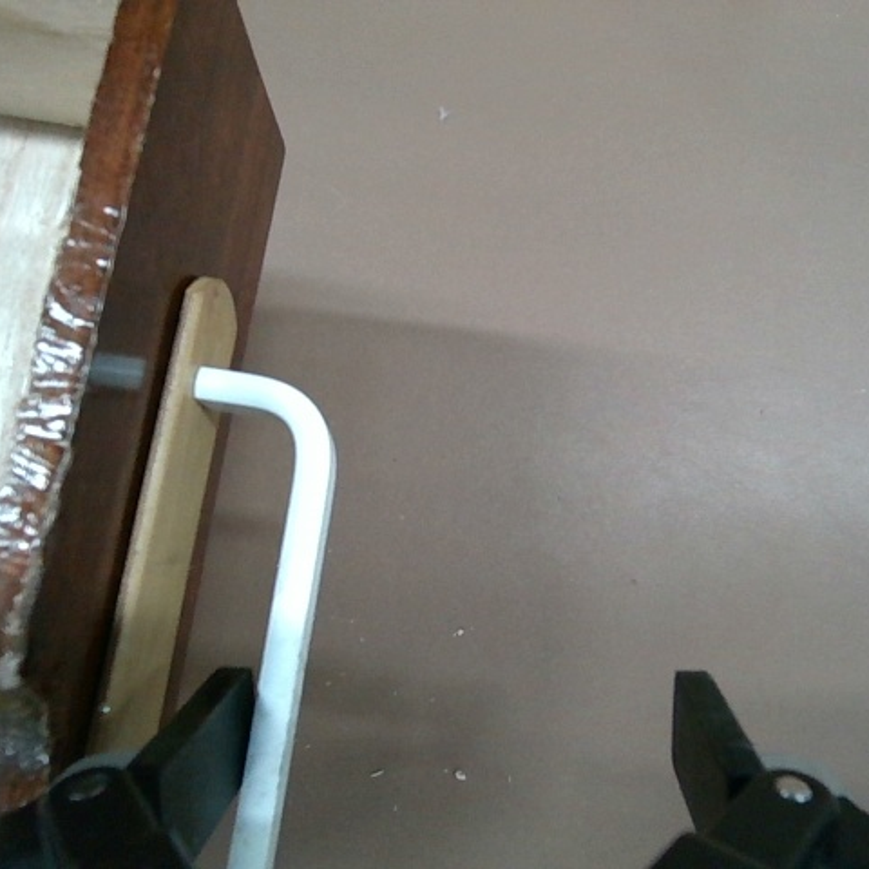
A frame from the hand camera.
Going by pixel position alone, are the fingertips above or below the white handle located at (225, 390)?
The fingertips appear below the white handle located at (225, 390) in the picture.
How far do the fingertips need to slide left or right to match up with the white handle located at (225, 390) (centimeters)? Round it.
5 centimeters to the left, roughly.
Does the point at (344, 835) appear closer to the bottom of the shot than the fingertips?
Yes.
